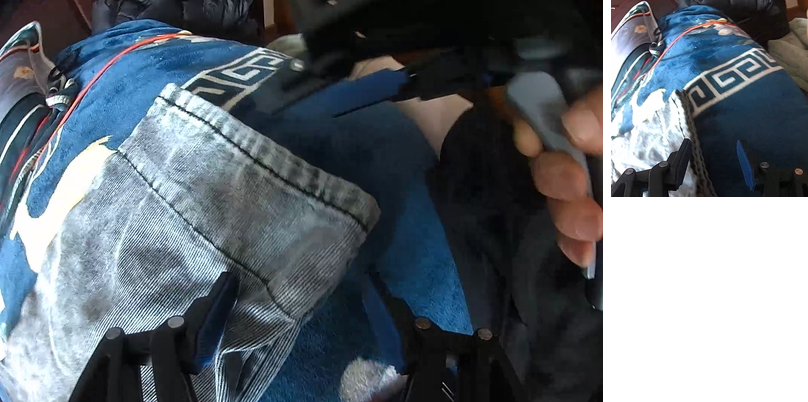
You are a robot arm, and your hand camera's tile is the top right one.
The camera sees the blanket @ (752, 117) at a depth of 14.0 centimetres.
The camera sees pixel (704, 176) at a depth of 11.7 centimetres.
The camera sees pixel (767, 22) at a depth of 44.5 centimetres.
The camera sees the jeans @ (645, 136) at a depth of 21.2 centimetres.
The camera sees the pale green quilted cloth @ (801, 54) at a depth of 40.5 centimetres.
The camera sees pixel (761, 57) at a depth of 18.2 centimetres.
